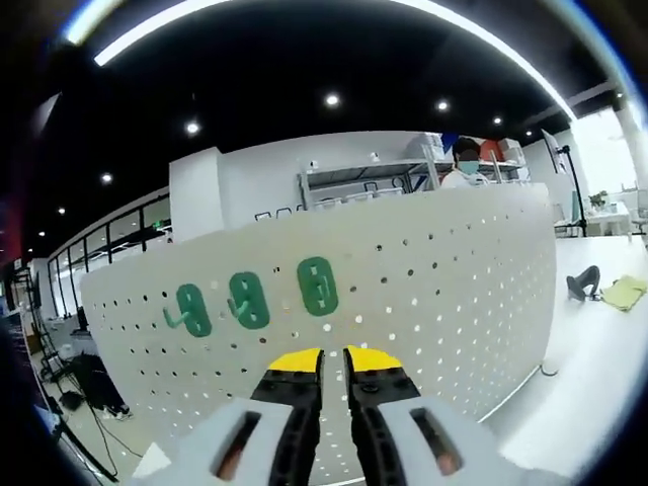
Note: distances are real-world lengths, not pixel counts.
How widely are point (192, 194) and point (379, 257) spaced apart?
263.2 centimetres

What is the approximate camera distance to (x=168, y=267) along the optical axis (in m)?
0.138

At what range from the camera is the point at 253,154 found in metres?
2.465

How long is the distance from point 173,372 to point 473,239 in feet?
1.057

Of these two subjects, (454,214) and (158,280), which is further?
(454,214)

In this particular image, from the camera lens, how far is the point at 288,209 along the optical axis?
2524 millimetres

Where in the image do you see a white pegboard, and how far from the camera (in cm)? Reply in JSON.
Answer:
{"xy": [425, 273], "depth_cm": 17.2}

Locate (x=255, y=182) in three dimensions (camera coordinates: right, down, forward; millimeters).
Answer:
(-921, -810, 2462)

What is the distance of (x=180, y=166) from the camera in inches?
81.56

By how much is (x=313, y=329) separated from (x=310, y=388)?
0.088 metres

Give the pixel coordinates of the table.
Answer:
[597,375]

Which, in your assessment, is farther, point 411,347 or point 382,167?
point 382,167

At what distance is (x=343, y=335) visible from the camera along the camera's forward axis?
0.528ft

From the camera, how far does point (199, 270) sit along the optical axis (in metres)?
0.143

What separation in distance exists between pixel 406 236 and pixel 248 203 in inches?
101.06

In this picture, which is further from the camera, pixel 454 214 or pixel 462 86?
pixel 462 86

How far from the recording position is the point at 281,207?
251.1cm

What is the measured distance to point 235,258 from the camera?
147 mm

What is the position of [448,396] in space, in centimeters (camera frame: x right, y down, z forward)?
(14.2, 17.9, 18.2)

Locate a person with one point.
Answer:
(467, 165)
